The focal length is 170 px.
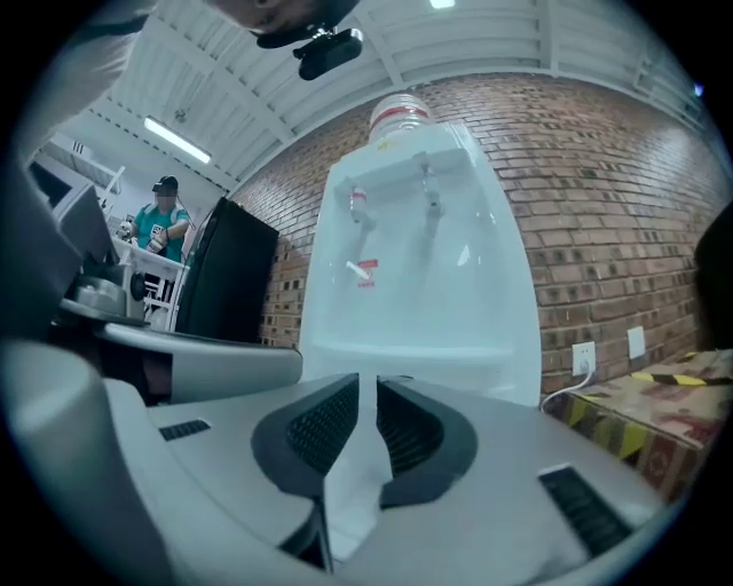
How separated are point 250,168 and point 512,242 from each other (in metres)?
3.58

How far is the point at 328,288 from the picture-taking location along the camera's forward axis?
266mm

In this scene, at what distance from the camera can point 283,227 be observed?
1.03 meters

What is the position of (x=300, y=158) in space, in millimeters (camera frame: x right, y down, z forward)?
(-588, -1161, 1279)

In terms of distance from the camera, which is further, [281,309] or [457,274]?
[281,309]

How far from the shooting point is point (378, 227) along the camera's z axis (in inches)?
10.69

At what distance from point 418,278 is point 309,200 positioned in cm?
100.9

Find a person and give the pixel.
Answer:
[164,222]

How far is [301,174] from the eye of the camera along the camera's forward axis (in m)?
1.15

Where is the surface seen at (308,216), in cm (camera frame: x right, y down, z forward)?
(-33.2, -41.1, 92.6)

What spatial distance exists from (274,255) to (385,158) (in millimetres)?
914

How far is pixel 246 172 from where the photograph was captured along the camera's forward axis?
2315 millimetres

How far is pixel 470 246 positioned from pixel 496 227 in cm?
4.0

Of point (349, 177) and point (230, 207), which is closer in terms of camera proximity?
point (349, 177)

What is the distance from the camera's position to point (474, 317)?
0.570 feet

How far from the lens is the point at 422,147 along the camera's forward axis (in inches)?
9.37

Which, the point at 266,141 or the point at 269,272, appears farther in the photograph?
the point at 266,141

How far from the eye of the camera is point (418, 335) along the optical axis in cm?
19.9
